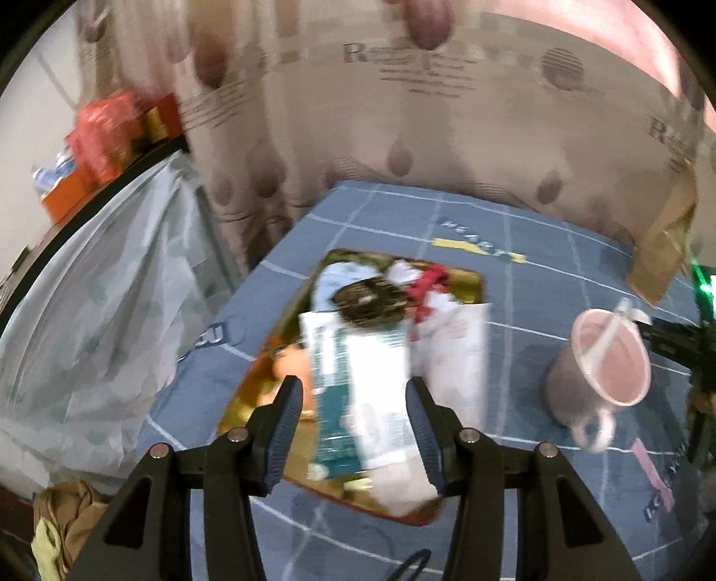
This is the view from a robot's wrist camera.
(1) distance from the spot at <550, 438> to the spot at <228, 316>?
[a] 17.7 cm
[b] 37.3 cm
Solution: [b]
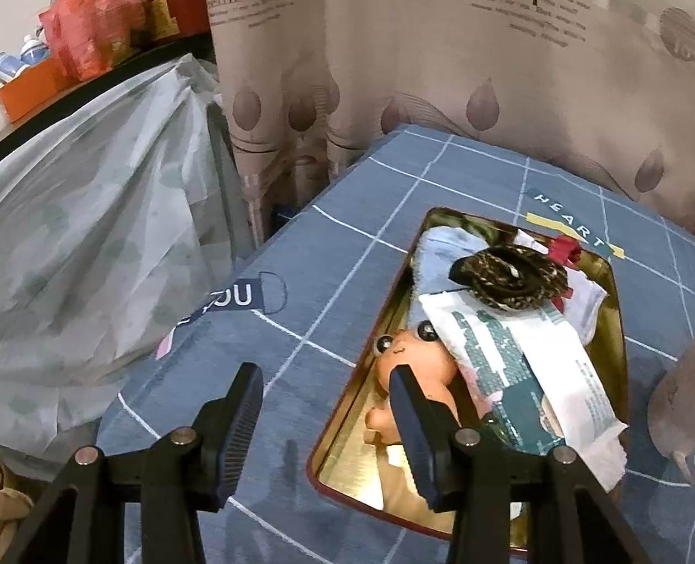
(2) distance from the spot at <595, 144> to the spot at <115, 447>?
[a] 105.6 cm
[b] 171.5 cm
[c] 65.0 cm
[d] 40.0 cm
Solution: [c]
